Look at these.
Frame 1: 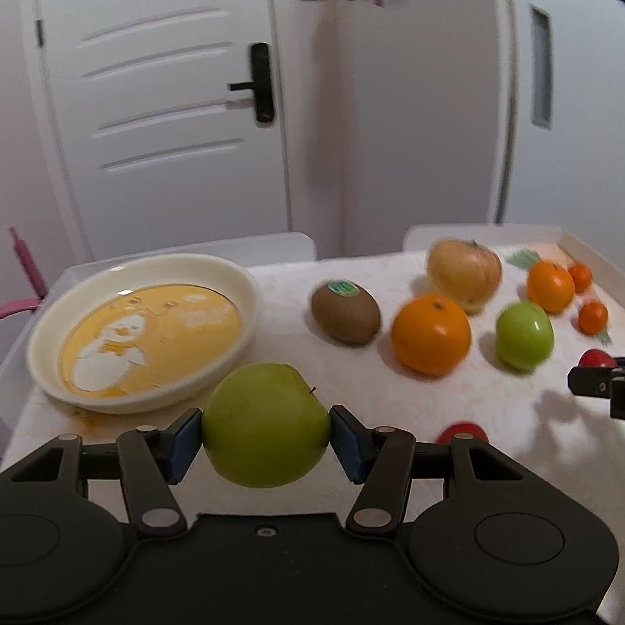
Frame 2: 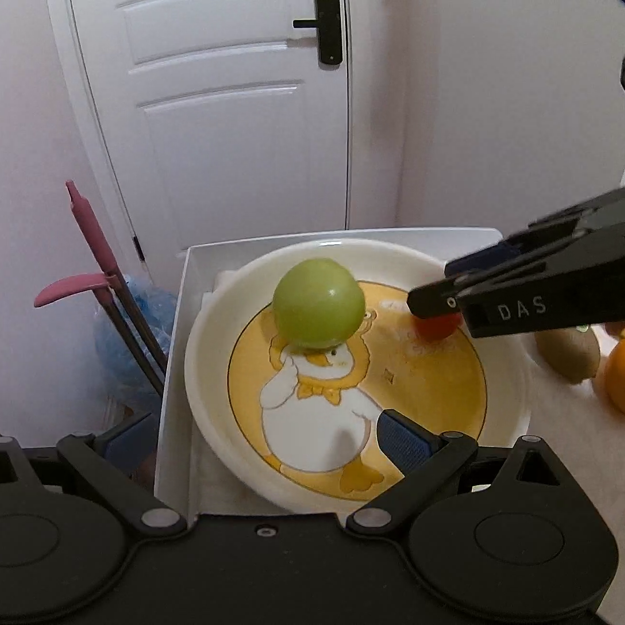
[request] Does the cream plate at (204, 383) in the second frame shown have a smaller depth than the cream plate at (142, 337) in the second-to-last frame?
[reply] Yes
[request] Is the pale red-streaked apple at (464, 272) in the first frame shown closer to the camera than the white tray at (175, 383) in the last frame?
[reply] No
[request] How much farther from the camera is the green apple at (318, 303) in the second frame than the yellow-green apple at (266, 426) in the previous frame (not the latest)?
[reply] 7.1 cm
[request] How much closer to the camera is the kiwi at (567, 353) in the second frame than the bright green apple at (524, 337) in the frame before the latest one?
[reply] 3.0 cm
